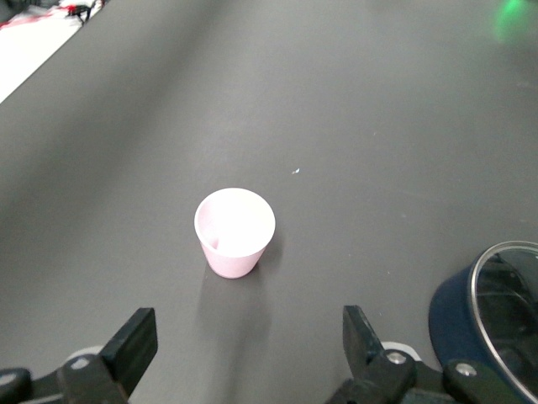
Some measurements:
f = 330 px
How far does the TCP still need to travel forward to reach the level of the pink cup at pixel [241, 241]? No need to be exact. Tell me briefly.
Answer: 8 in from the fingertips.
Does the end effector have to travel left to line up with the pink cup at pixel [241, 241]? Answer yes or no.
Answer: yes
